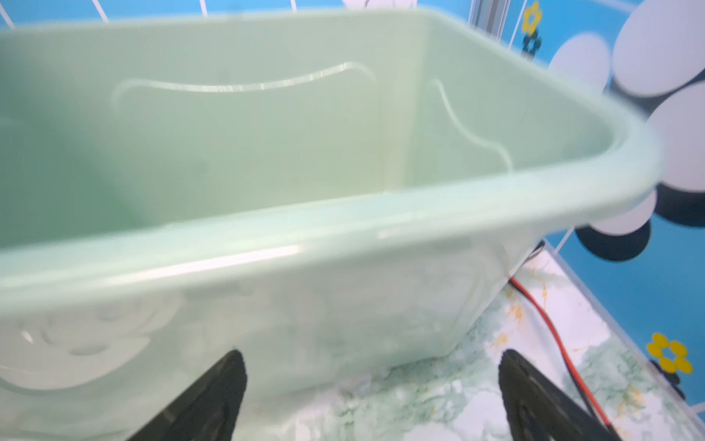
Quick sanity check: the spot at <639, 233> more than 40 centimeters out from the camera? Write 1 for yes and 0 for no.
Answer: 0
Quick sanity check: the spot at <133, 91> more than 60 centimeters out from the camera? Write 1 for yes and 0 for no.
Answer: 0
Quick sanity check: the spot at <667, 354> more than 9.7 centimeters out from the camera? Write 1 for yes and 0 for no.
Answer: 1
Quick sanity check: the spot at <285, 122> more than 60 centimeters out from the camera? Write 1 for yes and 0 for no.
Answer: 0
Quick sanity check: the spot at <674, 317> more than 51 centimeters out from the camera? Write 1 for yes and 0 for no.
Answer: 0
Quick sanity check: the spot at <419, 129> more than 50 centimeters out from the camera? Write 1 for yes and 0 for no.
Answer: 0
